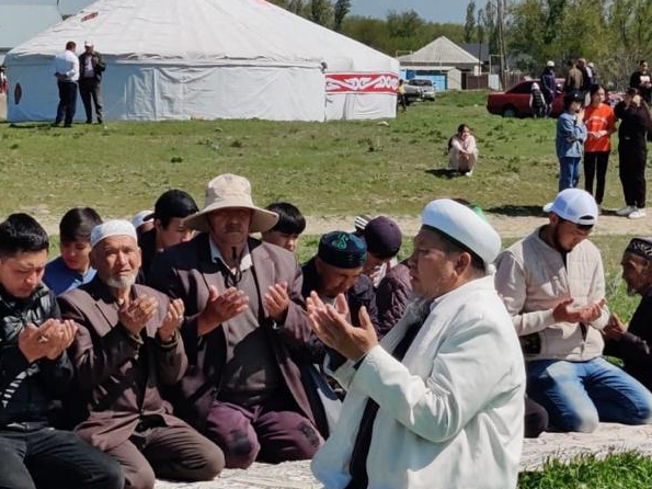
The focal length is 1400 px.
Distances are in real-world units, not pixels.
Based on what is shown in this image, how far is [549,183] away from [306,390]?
17.8 meters

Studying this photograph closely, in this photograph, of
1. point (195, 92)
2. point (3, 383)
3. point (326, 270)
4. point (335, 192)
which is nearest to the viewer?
point (3, 383)

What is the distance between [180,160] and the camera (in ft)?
84.5

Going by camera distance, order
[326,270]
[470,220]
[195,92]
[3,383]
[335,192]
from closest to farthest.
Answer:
[470,220] < [3,383] < [326,270] < [335,192] < [195,92]

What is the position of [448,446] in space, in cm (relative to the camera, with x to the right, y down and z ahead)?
(45, 75, 514)

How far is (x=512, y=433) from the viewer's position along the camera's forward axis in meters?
5.22

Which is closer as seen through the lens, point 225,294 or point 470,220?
point 470,220

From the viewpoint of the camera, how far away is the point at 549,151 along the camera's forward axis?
27724 mm

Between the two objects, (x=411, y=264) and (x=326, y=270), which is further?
(x=326, y=270)

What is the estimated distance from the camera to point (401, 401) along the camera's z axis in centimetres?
497

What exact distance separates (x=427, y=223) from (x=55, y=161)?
2088 centimetres

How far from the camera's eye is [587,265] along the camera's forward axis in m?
8.50

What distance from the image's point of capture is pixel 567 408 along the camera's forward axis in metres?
8.23

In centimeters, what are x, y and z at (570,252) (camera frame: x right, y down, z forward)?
(148, 5, 845)

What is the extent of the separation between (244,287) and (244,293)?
12.7 inches

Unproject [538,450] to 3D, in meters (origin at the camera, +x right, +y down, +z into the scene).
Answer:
(1.16, 1.12, 7.59)

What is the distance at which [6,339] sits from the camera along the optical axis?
6.47 meters

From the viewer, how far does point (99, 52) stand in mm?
35020

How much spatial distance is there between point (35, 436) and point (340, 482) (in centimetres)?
187

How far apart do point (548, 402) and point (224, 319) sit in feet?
7.51

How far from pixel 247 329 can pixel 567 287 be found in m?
2.06

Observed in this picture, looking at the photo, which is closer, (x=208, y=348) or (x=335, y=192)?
(x=208, y=348)

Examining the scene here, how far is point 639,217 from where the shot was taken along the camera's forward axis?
881 inches
